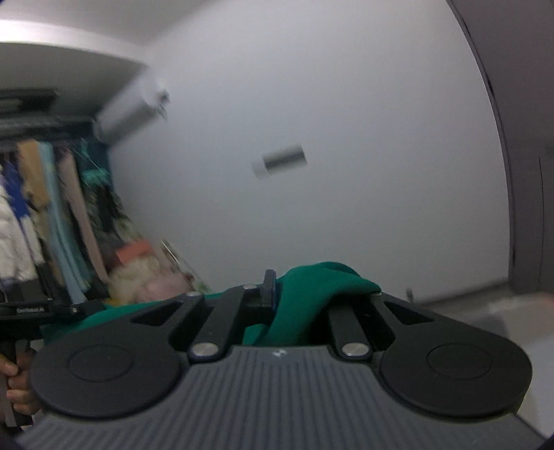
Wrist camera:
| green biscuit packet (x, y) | green biscuit packet not found |
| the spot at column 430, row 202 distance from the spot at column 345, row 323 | 1.6 m |
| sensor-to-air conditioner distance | 1.8 m |
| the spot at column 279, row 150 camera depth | 1.6 m |
